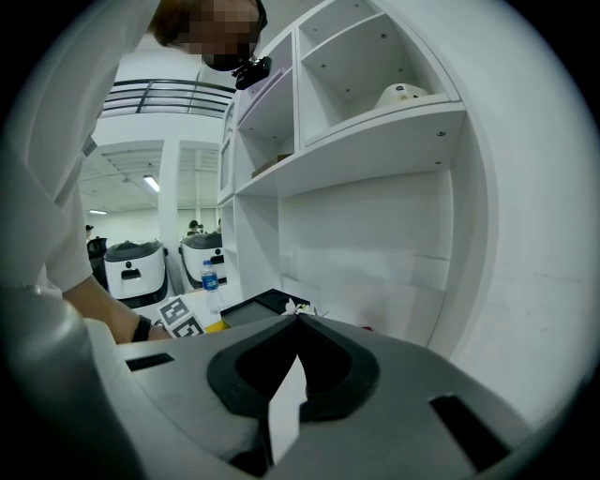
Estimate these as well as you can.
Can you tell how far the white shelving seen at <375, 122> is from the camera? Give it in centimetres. Approximately 15.4 cm.
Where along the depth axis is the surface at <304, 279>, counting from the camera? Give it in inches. Approximately 27.4 in.
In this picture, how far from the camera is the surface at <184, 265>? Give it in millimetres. Approximately 1108 mm.
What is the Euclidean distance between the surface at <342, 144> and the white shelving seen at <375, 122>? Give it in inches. Approximately 2.8 in.
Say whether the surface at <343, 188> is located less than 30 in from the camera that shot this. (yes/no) Yes.
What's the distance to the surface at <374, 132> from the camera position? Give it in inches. Approximately 6.8 in.
